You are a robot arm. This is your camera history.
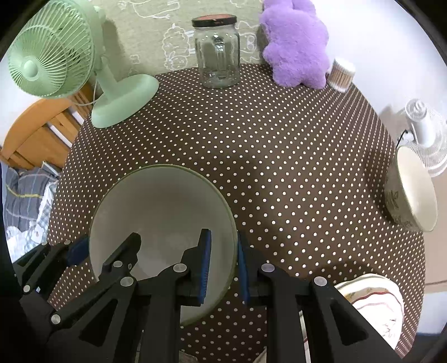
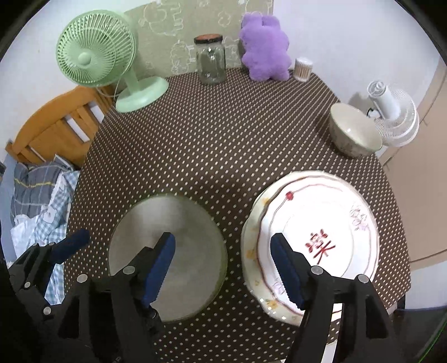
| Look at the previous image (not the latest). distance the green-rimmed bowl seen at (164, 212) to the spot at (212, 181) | 76mm |
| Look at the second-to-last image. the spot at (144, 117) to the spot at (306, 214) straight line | 294mm |
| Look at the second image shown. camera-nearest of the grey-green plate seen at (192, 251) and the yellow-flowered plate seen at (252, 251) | the grey-green plate |
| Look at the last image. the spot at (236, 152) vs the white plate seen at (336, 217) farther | the spot at (236, 152) |
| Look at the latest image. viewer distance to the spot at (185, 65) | 436mm |
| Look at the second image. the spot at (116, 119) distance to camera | 373mm |
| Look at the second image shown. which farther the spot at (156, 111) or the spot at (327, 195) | the spot at (156, 111) |
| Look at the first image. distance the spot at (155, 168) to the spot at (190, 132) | 121mm |
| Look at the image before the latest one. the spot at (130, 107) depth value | 266mm |
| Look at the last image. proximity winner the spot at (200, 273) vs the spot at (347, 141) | the spot at (200, 273) |
